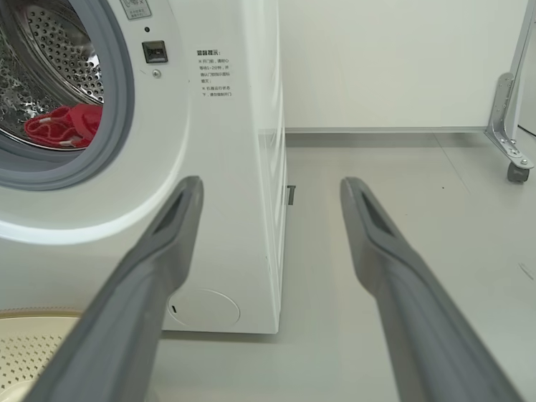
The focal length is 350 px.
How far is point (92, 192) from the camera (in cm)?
43.4
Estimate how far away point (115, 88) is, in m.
0.35
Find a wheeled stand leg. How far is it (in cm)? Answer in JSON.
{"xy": [520, 163], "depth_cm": 82.6}
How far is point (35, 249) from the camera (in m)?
0.47
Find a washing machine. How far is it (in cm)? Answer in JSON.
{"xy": [39, 57], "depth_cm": 71.1}
